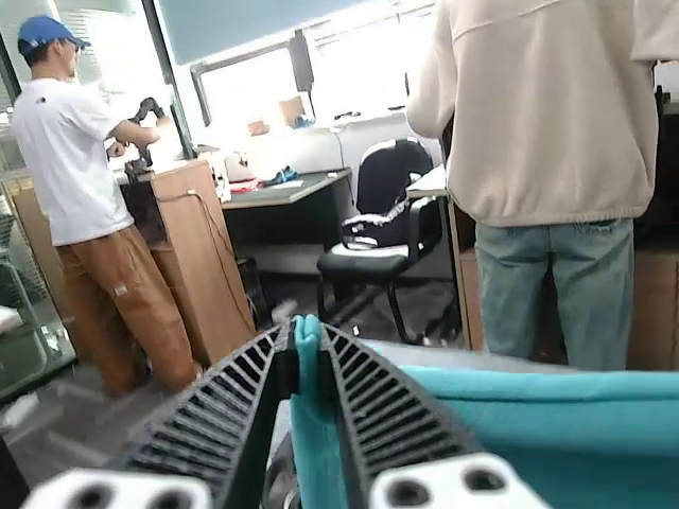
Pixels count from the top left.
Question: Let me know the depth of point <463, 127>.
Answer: roughly 1.064 meters

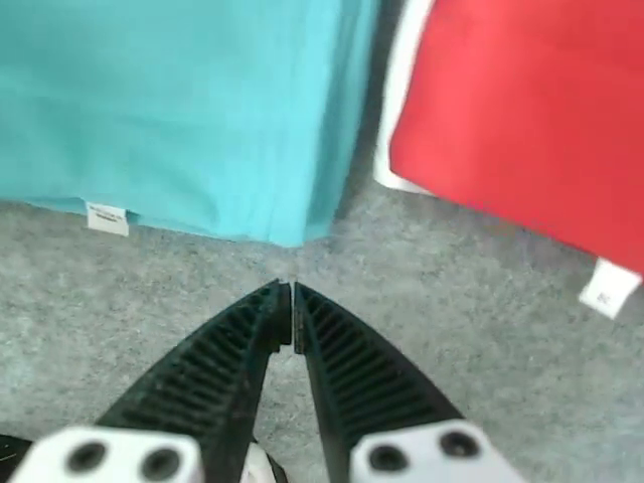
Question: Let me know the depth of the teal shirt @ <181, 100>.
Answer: roughly 0.150 meters

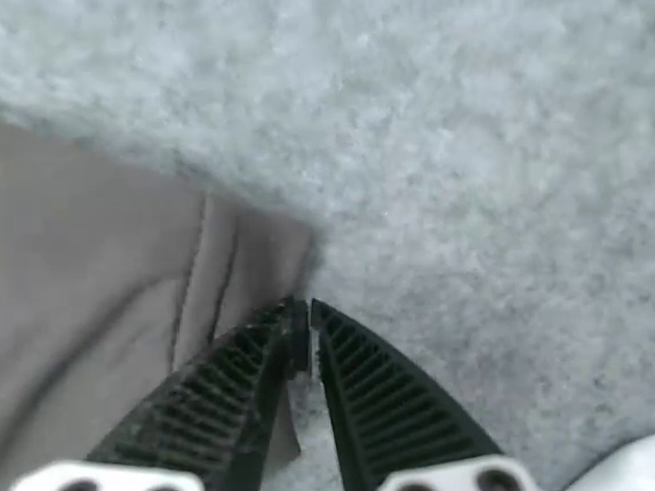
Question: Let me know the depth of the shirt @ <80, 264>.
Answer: roughly 0.121 meters

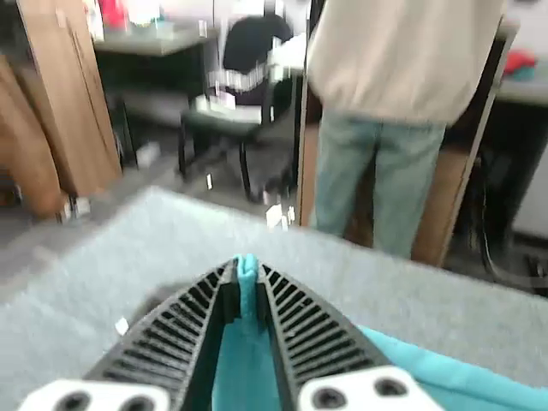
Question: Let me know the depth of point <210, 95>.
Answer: roughly 2.254 meters

